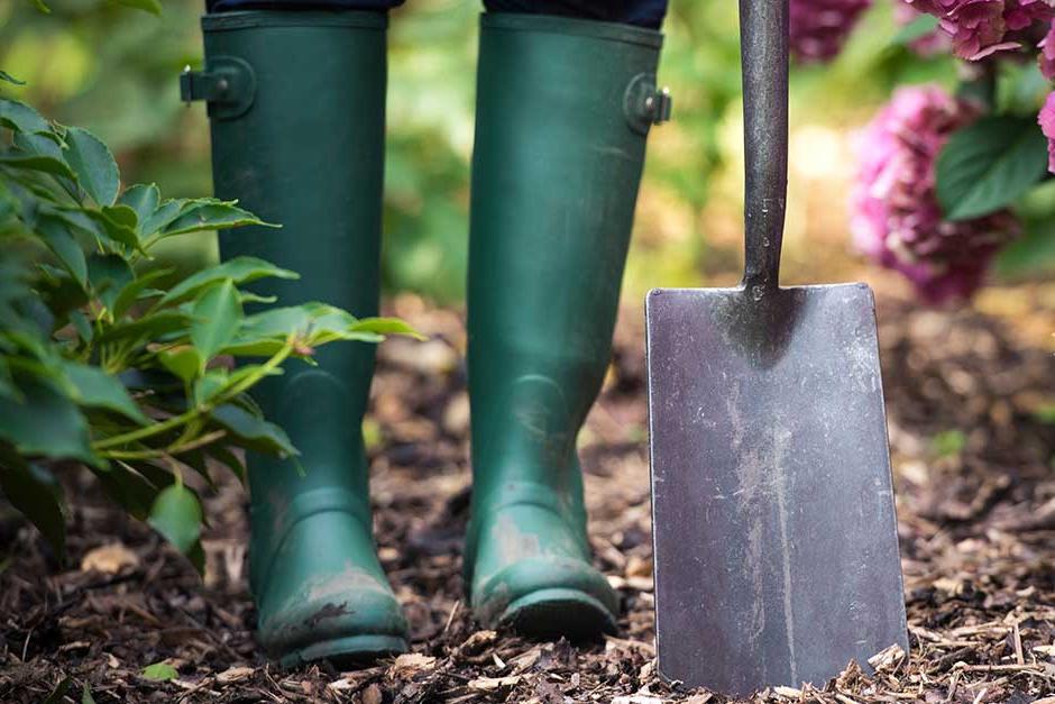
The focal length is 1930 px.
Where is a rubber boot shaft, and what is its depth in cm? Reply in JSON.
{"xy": [337, 266], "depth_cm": 132.5}
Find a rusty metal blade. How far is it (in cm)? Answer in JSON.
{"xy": [771, 486], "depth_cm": 123.2}
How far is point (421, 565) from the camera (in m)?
1.493
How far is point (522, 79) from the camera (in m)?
1.342
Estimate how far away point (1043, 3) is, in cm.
123.6
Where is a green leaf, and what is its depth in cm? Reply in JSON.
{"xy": [223, 272], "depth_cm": 105.8}
